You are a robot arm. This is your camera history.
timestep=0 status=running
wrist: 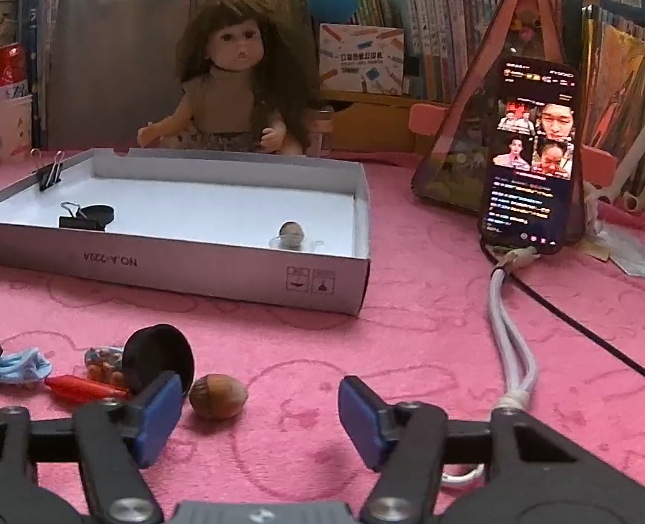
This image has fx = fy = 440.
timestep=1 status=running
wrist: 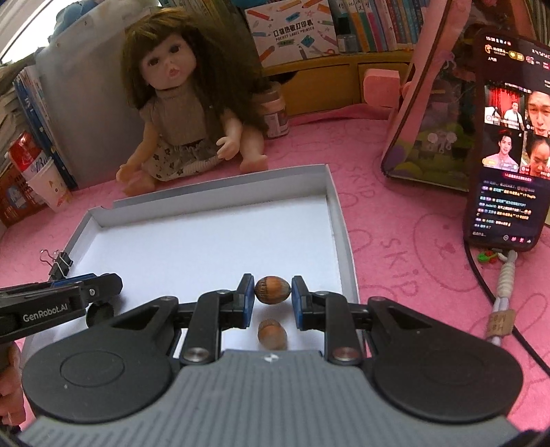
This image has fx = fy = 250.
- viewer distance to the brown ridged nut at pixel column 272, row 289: 14 centimeters.
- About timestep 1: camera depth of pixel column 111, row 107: 35 centimeters.
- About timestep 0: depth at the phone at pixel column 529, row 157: 35 centimeters.
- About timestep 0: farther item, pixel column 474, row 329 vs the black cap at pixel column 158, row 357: Pixel column 474, row 329.
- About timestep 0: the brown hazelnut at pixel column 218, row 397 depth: 17 centimeters.
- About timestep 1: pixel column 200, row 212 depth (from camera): 26 centimeters.
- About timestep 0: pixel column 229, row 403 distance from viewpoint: 17 centimeters.
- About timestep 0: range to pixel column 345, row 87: 59 centimeters.
